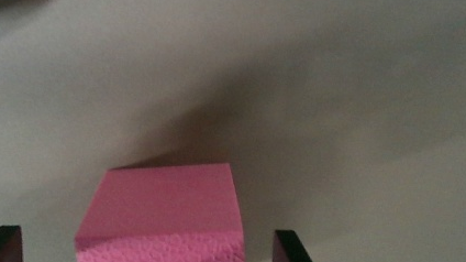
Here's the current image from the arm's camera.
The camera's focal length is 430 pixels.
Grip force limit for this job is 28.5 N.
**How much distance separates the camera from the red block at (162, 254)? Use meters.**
0.14 m

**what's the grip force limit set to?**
28.5 N

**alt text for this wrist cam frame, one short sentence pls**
A pinkish-red block on a plain pale surface, with dark gripper tips at the bottom edge.

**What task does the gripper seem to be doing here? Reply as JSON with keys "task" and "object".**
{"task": "likely approaching to grasp", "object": "pinkish-red block"}

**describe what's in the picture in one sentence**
A pinkish-red block with a textured front face sits at the bottom of the frame between two dark gripper tips, on a dim, pale surface with a soft shadow behind it.

